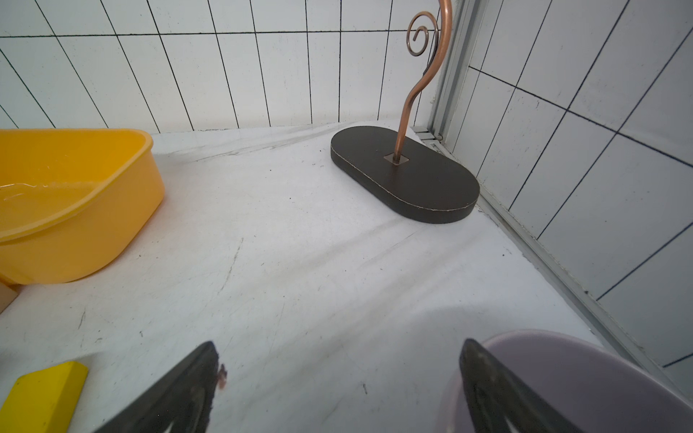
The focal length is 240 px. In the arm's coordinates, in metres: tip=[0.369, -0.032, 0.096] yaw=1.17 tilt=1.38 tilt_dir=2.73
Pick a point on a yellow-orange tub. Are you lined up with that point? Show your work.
Yellow-orange tub: pixel (80, 179)
Going straight down, the gripper lands at: (334, 420)
Error right in the image ≈ -0.315 m
Error up in the image ≈ 0.214 m
Image right, in the arm's axes = (cos(yaw), sin(yaw)) = (cos(1.17), sin(1.17)) = (0.390, 0.921)
Image up, in the arm's axes = (-sin(yaw), cos(yaw)) = (-0.921, 0.390)
Move = error right · image right + error up · image up = -0.315 · (0.390, 0.921) + 0.214 · (-0.921, 0.390) = (-0.320, -0.207) m
Goal = tip + move = (0.369, -0.032) + (-0.320, -0.207) = (0.049, -0.239) m
Distance to move = √((-0.320)² + (-0.207)²) = 0.381 m
Lined up (within 0.02 m)? 0.381 ≥ 0.02, so no
